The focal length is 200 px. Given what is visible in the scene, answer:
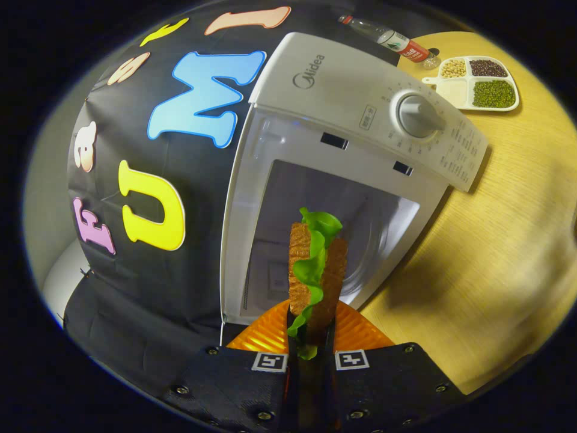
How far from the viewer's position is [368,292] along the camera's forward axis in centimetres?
28.5

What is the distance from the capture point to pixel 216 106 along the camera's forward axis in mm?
386

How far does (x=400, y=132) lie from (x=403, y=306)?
276 millimetres

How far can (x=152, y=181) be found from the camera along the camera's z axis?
45.6 cm

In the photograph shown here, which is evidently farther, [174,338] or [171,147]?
[174,338]

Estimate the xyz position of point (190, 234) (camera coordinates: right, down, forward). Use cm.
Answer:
(-30.7, 6.0, 54.2)

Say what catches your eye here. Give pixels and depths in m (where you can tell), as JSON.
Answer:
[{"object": "light wooden counter", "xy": [498, 240]}, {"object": "boxy white microwave oven", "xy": [342, 102], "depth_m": 0.099}]

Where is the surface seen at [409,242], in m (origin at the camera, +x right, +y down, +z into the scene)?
(0.164, 0.040, 0.222)

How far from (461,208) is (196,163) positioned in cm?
56.0

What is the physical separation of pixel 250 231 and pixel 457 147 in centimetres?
21.9

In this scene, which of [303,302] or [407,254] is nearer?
[303,302]

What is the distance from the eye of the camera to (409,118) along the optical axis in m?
0.100

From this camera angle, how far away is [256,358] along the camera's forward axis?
5.9 cm

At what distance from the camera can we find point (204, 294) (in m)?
0.608

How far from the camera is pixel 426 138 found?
0.110 meters

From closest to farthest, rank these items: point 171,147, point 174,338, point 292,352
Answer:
point 292,352 → point 171,147 → point 174,338

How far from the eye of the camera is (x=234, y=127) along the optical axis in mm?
421

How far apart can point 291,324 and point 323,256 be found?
50mm
